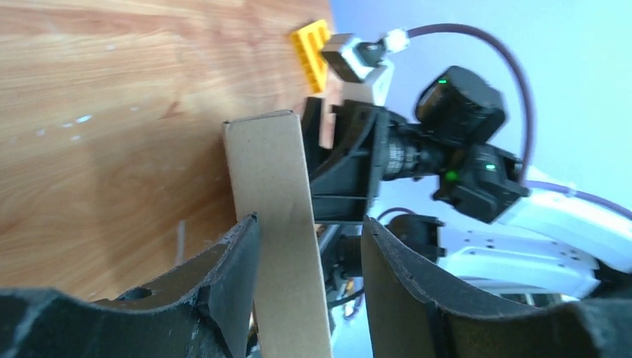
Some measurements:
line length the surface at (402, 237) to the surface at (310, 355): 359 mm
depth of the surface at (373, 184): 316 mm
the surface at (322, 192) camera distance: 305 mm
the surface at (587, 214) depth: 397 mm
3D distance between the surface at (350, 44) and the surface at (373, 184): 122 mm
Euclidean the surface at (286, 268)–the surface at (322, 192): 151 mm
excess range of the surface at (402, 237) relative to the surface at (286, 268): 344 mm
